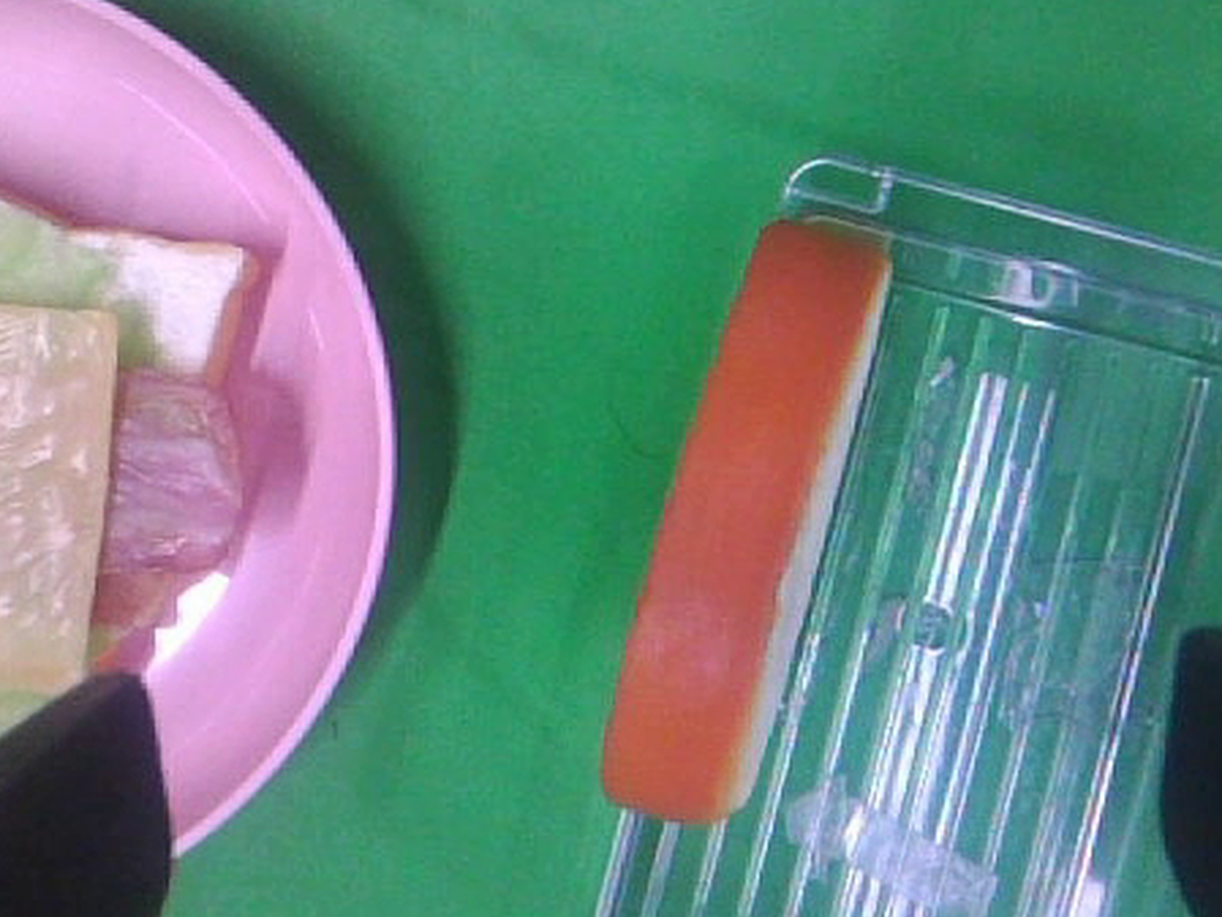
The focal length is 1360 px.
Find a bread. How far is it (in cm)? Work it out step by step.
Location: (766, 444)
Opposite edges: (662, 814), (830, 225)
Apparent size = √((830 - 662)² + (814 - 225)²) = 612 px
True size ≈ 9.3 cm
Depth = focal length · true size / apparent size = 1360 · 9.3 / 612 = 20.7 cm
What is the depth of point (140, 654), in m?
0.309
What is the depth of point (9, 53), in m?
0.304
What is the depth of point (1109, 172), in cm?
33.3
